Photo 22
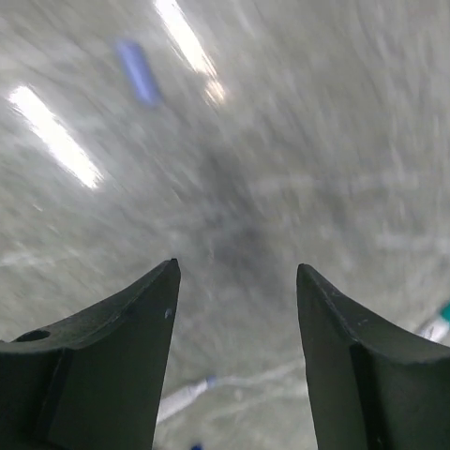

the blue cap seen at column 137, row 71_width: 0.5 inches
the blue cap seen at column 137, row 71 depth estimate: 7.6 inches
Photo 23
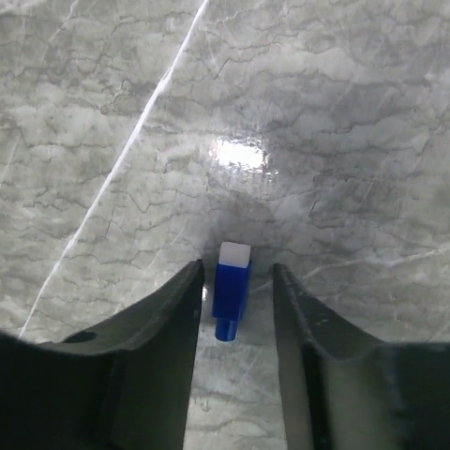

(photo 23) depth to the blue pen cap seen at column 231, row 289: 5.7 inches
